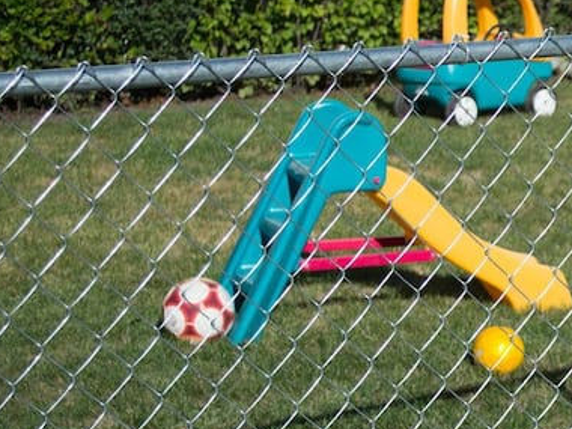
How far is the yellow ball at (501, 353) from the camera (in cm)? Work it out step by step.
Edge pixels: (472, 350), (524, 350)
True size ≈ 18.1 cm
Apparent size = 524 - 472 = 52 px
Focal length ≈ 1390 px
Distance from the camera = focal length · true size / apparent size = 1390 · 18.1 / 52 = 483.8 cm
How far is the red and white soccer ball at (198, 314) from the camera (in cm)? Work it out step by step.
Edge pixels: (161, 311), (235, 311)
True size ≈ 26.9 cm
Apparent size = 235 - 161 = 74 px
Distance from the camera = focal length · true size / apparent size = 1390 · 26.9 / 74 = 505.3 cm
